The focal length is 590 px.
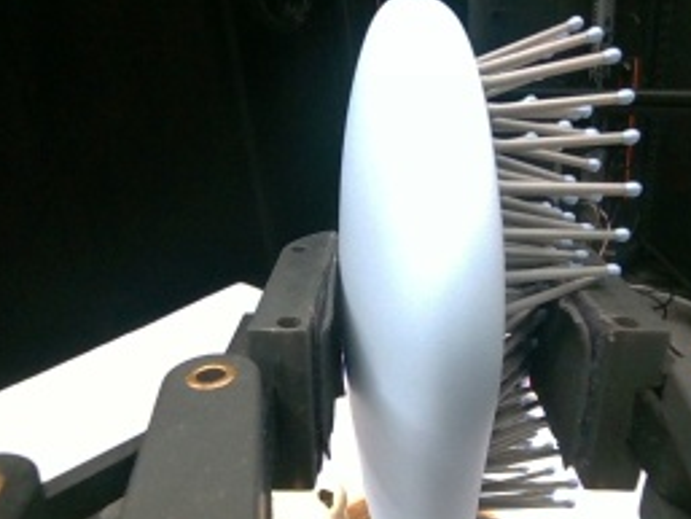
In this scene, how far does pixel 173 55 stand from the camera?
1.15 metres

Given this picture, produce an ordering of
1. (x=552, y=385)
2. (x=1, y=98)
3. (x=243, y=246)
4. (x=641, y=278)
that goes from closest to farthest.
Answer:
1. (x=552, y=385)
2. (x=1, y=98)
3. (x=243, y=246)
4. (x=641, y=278)

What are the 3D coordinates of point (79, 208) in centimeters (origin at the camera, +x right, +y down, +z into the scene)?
(-47.6, -9.2, 108.5)

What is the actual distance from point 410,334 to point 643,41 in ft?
6.23

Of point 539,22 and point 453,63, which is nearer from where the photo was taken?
point 453,63

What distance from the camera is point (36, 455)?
0.37 m

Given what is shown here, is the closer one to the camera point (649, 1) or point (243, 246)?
point (243, 246)

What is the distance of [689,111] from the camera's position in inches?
33.12

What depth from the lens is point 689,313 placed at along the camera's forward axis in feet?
5.41

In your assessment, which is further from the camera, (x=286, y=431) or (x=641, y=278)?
(x=641, y=278)

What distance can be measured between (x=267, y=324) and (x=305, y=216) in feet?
4.46

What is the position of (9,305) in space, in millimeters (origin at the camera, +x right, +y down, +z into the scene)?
(-573, 79, 1038)

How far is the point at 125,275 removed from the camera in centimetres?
117.2

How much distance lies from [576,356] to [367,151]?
0.04m

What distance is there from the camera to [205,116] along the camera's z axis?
3.999 ft

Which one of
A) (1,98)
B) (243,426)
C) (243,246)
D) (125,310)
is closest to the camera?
(243,426)

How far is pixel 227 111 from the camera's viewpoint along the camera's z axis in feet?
4.10

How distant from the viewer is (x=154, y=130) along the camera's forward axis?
3.783ft

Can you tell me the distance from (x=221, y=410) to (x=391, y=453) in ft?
0.09

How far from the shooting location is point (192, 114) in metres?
1.20

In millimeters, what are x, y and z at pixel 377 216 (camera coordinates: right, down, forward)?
(4, -6, 76)

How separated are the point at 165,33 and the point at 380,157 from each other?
1.18 metres

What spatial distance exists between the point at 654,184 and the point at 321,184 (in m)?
0.98
